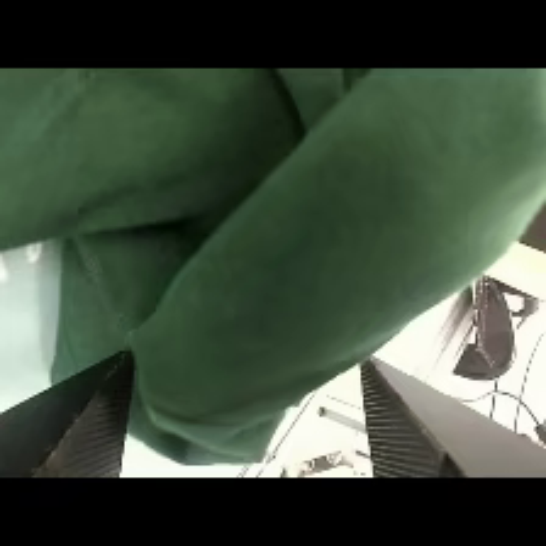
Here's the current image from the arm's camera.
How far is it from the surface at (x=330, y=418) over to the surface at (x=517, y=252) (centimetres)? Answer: 17.2 cm.
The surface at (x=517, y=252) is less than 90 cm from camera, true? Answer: Yes.
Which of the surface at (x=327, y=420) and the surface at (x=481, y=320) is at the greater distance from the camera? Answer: The surface at (x=481, y=320).
